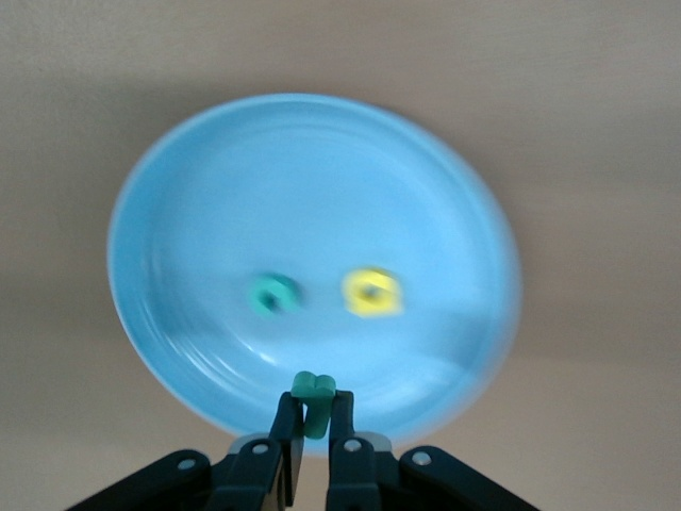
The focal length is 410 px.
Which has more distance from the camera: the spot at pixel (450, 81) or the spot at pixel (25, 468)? the spot at pixel (25, 468)
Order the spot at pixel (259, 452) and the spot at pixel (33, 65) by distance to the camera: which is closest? the spot at pixel (259, 452)
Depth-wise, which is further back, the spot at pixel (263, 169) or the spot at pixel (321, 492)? the spot at pixel (321, 492)
